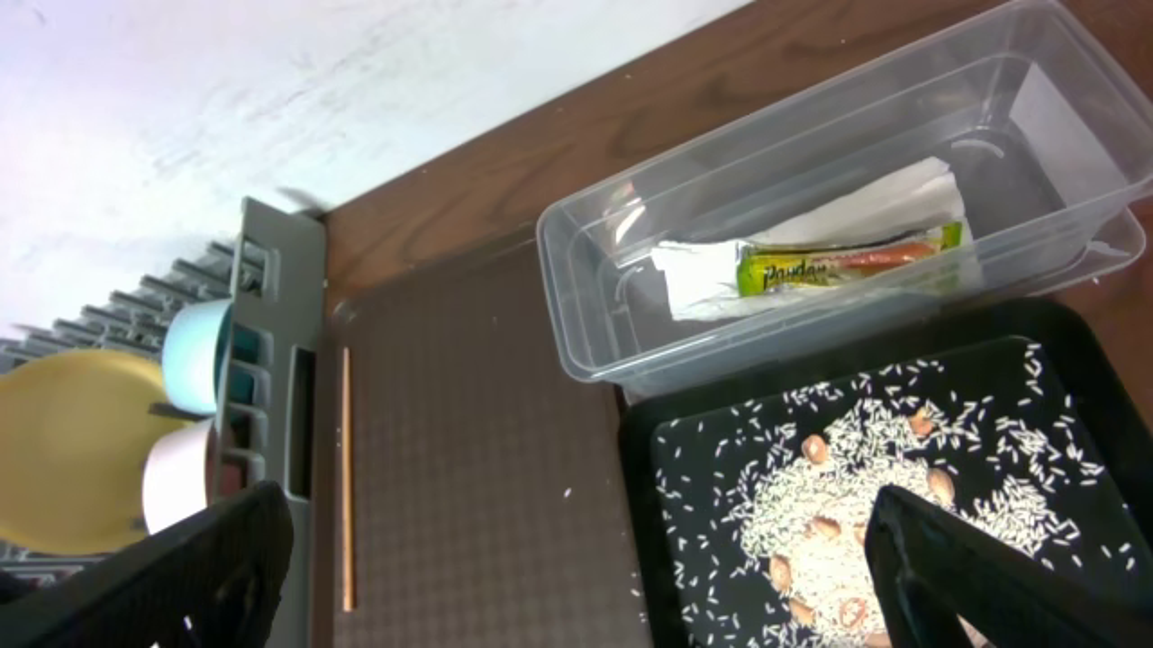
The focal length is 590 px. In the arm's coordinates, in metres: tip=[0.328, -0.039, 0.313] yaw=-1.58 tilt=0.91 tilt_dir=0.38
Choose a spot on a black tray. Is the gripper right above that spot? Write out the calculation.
Black tray: pixel (979, 339)
Going straight down, the gripper lands at: (796, 556)
Offset right in the picture ≈ 0.122 m
Offset up in the picture ≈ 0.122 m
Picture right, in the arm's axes = (cos(yaw), sin(yaw)) = (cos(-1.58), sin(-1.58)) = (-0.009, -1.000)
Picture up, in the arm's axes = (-sin(yaw), cos(yaw)) = (1.000, -0.009)
Move = offset right · picture right + offset up · picture up = 0.122 · (-0.009, -1.000) + 0.122 · (1.000, -0.009) = (0.121, -0.123) m
Goal = tip + move = (0.328, -0.039) + (0.121, -0.123) = (0.449, -0.162) m
Length of the move = √(0.121² + (-0.123)²) = 0.173 m
Lined up (within 0.02 m)? 0.173 ≥ 0.02, so no
